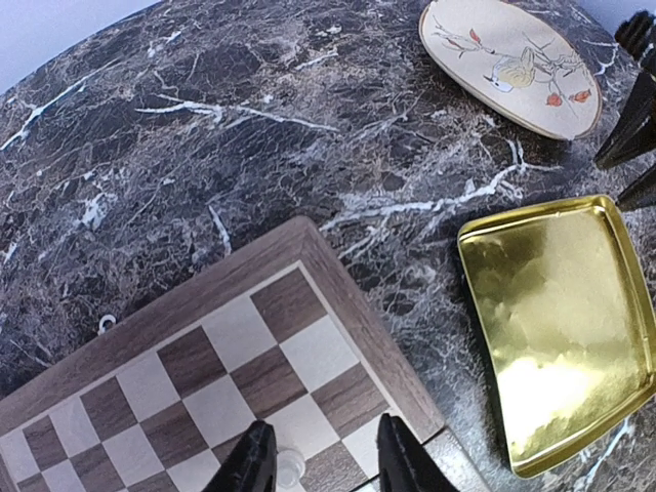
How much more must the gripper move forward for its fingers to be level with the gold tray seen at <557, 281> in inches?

4.9 inches

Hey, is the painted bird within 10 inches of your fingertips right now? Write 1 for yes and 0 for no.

0

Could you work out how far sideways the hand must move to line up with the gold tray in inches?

right: 6.6 inches

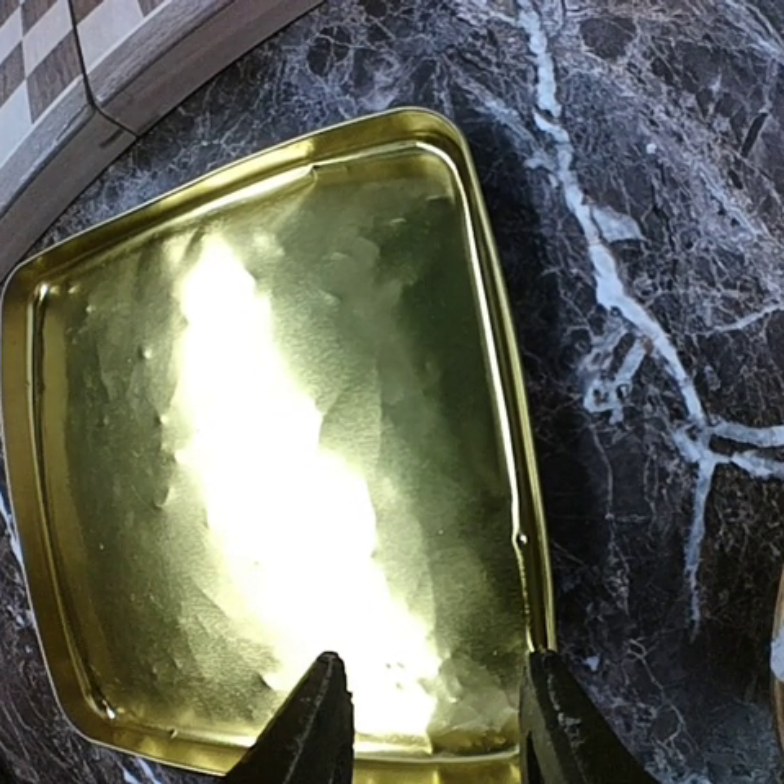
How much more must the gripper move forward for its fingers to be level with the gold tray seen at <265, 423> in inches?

2.6 inches

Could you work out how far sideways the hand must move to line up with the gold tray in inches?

left: 1.8 inches

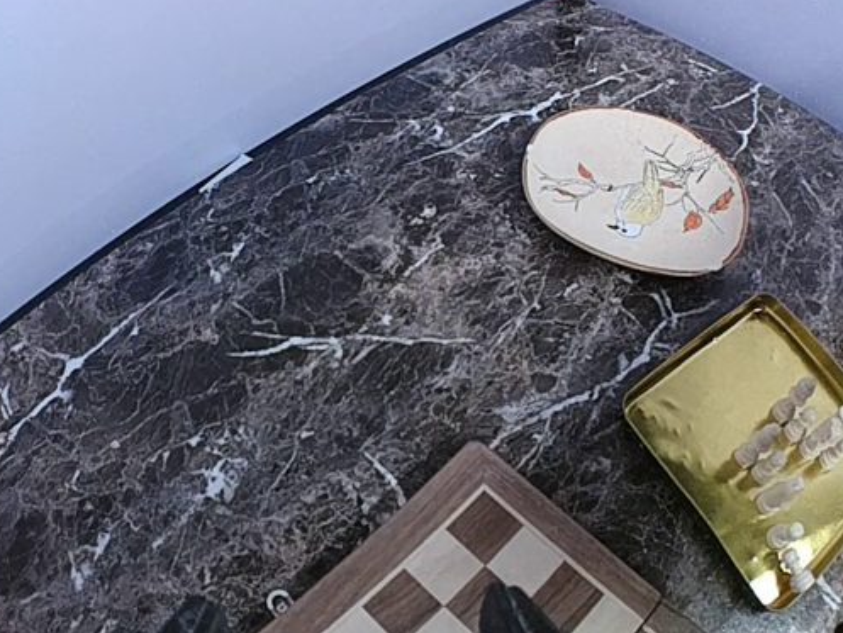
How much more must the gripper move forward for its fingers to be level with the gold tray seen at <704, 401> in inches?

8.6 inches

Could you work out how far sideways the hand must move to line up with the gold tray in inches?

right: 9.3 inches

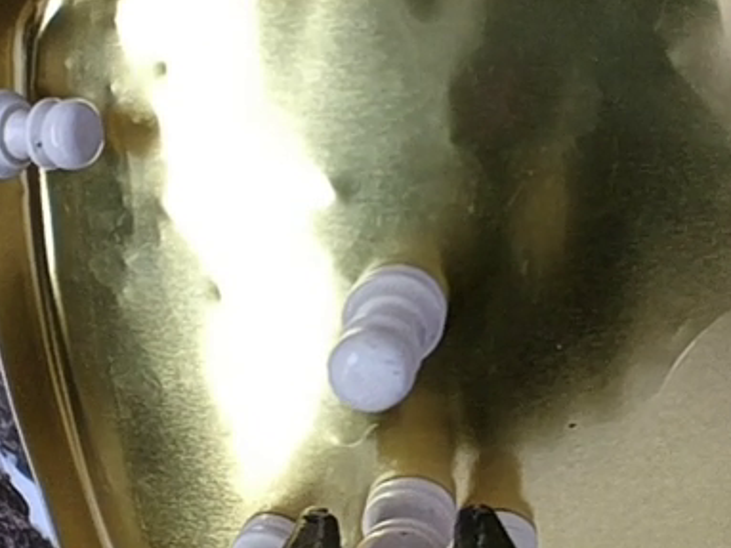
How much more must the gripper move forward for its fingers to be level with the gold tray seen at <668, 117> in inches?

1.1 inches

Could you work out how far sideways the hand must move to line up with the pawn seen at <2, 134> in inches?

left: 2.7 inches

